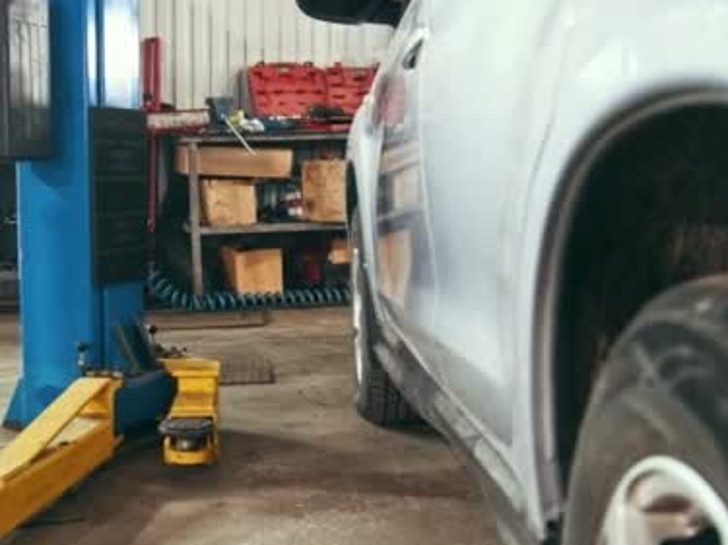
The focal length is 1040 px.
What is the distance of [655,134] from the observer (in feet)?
3.60

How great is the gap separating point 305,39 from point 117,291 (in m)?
5.33

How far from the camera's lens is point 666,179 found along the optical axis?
119 centimetres

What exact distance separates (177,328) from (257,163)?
4.54 ft

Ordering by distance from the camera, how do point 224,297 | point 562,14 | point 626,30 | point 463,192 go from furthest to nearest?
point 224,297 > point 463,192 > point 562,14 > point 626,30

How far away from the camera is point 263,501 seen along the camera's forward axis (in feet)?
9.29

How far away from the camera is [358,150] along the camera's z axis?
2.98 m

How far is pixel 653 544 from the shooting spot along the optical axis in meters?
0.93

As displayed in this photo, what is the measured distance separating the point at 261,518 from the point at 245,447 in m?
0.71

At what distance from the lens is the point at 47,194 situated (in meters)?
3.17

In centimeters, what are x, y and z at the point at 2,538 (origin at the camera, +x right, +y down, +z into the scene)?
(-87, 64, 245)

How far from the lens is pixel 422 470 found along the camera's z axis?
3127 mm

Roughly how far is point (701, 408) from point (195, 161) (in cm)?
619

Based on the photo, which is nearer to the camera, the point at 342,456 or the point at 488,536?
the point at 488,536

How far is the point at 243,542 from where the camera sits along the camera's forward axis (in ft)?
8.26

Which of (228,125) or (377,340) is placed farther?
(228,125)

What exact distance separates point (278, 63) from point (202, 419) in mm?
5443

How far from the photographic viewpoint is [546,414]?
1262 mm

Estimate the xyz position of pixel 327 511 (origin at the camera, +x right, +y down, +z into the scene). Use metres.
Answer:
(-0.10, 0.63, 2.76)

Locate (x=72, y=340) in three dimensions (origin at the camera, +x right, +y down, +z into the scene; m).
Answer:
(-0.92, 0.22, 3.24)

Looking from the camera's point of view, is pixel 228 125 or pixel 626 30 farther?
pixel 228 125

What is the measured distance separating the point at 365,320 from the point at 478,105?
1.76m

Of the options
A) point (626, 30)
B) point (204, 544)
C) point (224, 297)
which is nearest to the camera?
point (626, 30)
